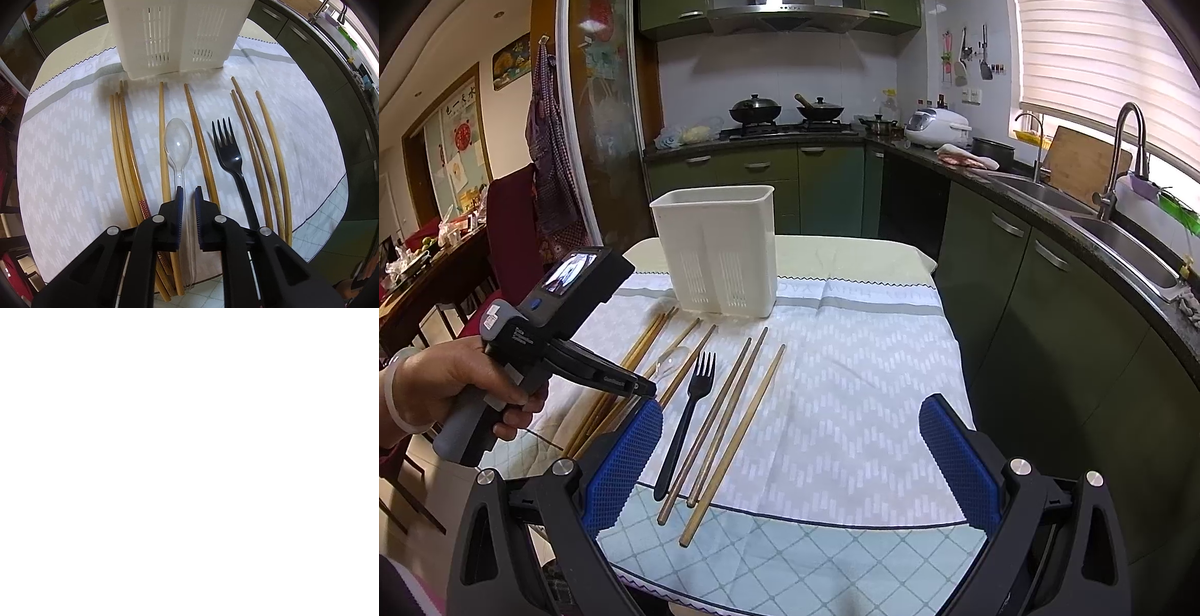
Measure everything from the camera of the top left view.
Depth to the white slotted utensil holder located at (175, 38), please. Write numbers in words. Eleven centimetres
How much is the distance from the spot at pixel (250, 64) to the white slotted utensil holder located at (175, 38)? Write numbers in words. Fourteen centimetres
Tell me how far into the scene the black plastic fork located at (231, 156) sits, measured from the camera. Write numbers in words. Fifteen centimetres
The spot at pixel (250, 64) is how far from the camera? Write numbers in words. Nineteen centimetres
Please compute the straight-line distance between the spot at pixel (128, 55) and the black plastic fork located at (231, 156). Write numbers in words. Fifteen centimetres
